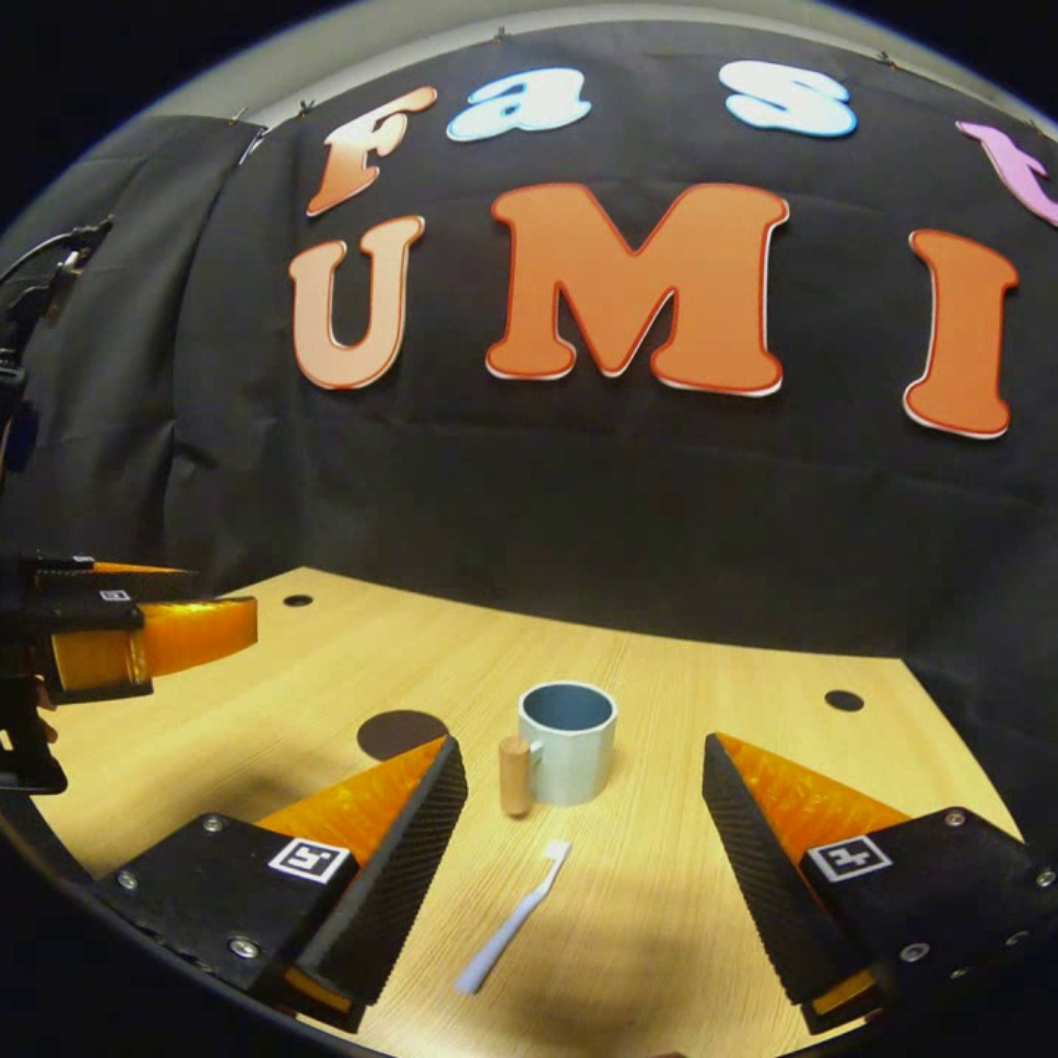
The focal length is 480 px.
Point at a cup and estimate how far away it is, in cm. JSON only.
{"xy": [567, 710], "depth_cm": 38.0}
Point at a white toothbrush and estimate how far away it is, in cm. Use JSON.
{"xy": [560, 850], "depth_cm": 29.8}
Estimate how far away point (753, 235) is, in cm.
37.8
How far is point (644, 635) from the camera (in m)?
0.69
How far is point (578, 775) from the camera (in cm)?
33.7
